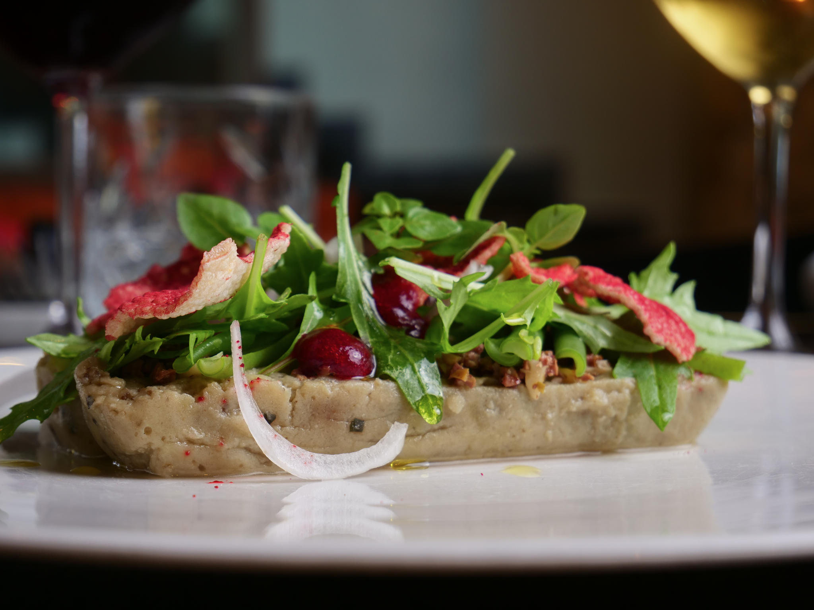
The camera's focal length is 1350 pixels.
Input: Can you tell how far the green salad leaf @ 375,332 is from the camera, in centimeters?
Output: 27.4 centimeters
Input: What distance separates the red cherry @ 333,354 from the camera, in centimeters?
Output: 26.7 centimeters
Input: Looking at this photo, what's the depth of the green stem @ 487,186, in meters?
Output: 0.311 meters
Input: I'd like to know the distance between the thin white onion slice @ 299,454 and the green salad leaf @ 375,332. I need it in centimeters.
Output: 3.2 centimeters
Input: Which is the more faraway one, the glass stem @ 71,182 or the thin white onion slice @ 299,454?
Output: the glass stem
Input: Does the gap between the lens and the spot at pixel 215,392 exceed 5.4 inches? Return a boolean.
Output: true
